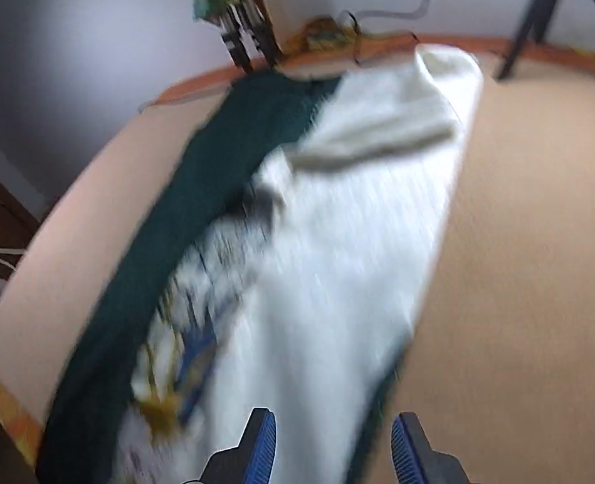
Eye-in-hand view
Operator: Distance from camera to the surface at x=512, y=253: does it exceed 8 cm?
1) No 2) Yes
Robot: 2
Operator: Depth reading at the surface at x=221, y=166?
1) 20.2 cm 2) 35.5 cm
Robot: 2
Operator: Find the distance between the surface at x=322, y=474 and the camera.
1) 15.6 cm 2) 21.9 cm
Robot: 1
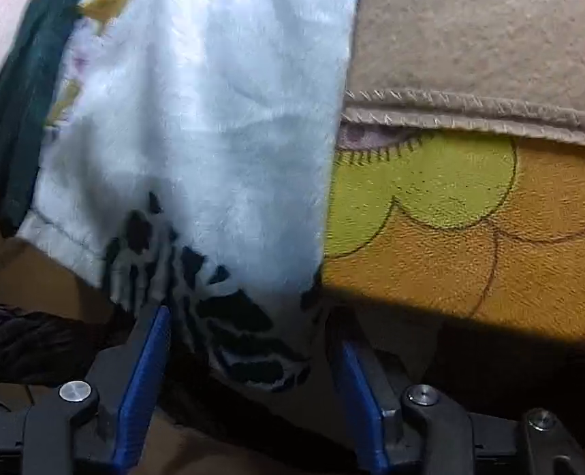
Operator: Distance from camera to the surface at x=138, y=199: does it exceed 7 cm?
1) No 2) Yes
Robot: 2
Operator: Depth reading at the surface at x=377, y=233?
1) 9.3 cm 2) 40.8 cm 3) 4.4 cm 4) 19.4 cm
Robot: 1
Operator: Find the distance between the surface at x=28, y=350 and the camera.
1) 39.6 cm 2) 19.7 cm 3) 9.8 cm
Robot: 1
